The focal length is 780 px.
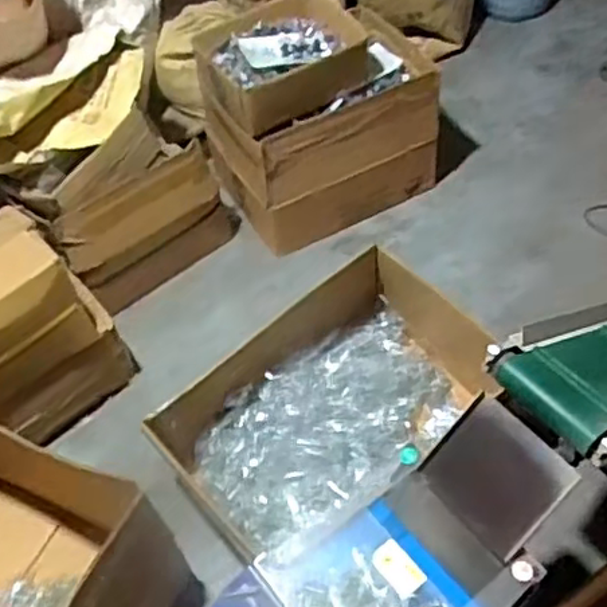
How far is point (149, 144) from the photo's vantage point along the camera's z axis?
1.629 meters

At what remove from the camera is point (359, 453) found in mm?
1361

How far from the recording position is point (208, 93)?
5.474 feet

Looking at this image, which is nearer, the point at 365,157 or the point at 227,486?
the point at 227,486

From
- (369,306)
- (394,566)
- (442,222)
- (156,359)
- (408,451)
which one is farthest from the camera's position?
(442,222)

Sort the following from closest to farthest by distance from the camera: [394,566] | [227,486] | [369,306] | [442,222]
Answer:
[394,566], [227,486], [369,306], [442,222]

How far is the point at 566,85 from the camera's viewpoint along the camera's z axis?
206.2 cm

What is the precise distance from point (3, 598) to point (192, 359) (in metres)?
0.593

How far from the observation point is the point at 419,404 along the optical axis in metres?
1.455

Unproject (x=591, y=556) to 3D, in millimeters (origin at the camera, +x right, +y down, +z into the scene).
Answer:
(476, 418, 1278)

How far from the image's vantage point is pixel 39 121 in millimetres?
1524

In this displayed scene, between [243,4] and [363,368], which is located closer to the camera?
[363,368]

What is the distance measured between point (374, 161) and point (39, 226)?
2.403 feet

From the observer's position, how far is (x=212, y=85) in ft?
5.374

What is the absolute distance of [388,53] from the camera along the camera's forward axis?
5.606 feet

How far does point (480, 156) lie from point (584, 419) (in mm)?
1175

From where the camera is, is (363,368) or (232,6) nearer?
(363,368)

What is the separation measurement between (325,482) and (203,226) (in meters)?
0.724

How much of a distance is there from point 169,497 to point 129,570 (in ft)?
1.147

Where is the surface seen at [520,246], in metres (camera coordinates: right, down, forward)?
(0.506, -0.133, 1.817)

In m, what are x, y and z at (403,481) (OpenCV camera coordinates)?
(0.141, 0.252, 1.098)

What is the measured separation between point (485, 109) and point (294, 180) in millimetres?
680

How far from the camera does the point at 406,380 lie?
1.461 m
